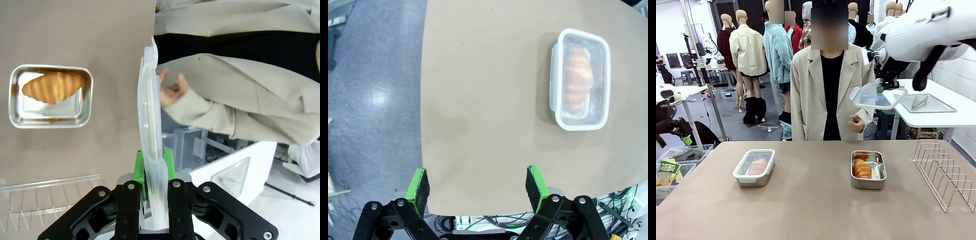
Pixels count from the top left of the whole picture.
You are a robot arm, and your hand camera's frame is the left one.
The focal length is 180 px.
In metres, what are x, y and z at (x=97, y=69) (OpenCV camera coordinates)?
(-0.153, -0.134, 0.418)

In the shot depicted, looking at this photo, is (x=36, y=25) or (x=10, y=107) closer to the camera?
(x=10, y=107)

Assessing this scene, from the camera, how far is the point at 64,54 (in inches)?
14.20

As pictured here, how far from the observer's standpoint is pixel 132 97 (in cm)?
49.1

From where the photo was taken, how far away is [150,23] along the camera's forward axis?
1.540ft

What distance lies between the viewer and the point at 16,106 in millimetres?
313

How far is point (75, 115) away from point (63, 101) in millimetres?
45

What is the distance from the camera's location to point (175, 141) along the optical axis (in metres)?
1.661

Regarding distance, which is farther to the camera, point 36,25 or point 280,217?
point 280,217

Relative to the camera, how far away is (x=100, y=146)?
466mm

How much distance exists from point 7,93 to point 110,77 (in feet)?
0.861

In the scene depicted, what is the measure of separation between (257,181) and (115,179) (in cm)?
124.2

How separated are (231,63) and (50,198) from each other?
0.566 m

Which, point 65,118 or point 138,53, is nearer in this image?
point 65,118

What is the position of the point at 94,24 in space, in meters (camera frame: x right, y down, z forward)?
(-0.162, -0.247, 0.383)

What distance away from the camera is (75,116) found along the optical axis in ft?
1.346

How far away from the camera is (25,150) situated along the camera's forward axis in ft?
1.137
